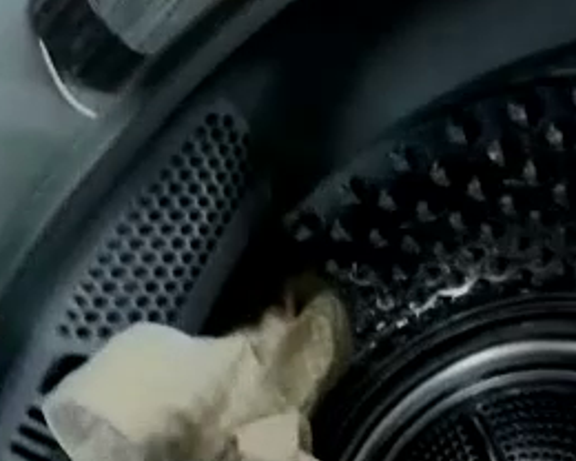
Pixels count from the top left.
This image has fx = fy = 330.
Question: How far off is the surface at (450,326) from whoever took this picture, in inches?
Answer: 14.1 in

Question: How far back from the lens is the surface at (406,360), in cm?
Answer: 37.1 cm

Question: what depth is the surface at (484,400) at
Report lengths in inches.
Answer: 13.7 in

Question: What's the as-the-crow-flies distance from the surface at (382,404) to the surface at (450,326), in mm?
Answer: 117 mm

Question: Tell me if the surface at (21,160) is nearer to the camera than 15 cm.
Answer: no

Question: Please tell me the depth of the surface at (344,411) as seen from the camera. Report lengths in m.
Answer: 0.364 m

